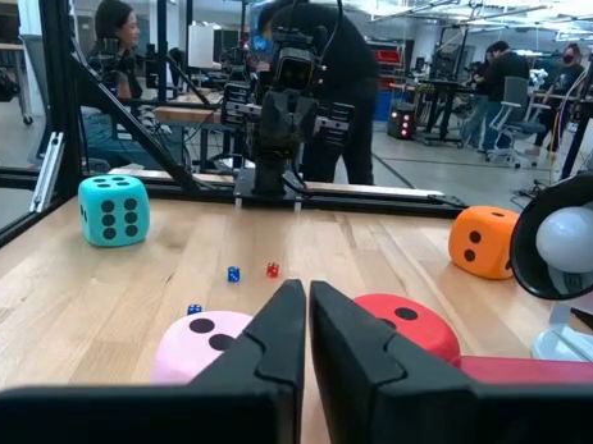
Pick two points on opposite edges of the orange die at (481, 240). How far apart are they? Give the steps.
Actual span: about 9.4 cm
Edges: (478, 275), (485, 207)
Span in the image = sqrt((485 - 478)^2 + (275 - 207)^2) = 68 px
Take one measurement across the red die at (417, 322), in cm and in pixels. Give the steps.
Actual span: about 7.2 cm
Edges: (373, 294), (459, 349)
Span in the image = sqrt((459 - 373)^2 + (349 - 294)^2) = 102 px
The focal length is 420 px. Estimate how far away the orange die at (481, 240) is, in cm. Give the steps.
Depth = focal length * actual span / span in the image = 420 * 9.4 / 68 = 58.1 cm
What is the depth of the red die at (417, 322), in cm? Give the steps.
Depth = focal length * actual span / span in the image = 420 * 7.2 / 102 = 29.6 cm
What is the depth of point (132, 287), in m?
0.471
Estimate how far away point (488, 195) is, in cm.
366.2
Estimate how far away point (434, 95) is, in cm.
507.8
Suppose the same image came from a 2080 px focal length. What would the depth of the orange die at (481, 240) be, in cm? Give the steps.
Depth = focal length * actual span / span in the image = 2080 * 9.4 / 68 = 287.5 cm
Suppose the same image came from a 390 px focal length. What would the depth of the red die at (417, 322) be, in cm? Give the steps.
Depth = focal length * actual span / span in the image = 390 * 7.2 / 102 = 27.5 cm
